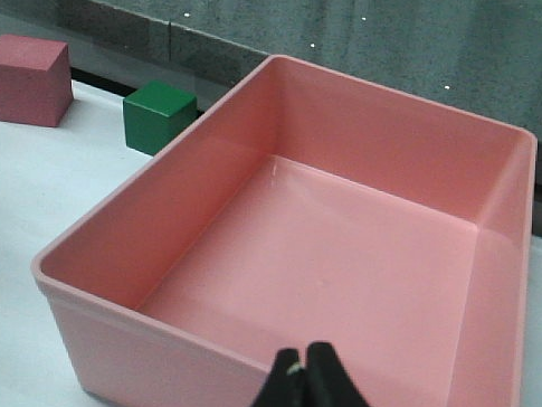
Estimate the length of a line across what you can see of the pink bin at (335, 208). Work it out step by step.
Actual size ≈ 24.6 cm
Edge pixels: (81, 219), (524, 302)
Size in pixels = √((524 − 81)² + (302 − 219)²) = 451 px
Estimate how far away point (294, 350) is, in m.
0.112
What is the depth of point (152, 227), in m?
0.362
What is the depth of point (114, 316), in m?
0.257
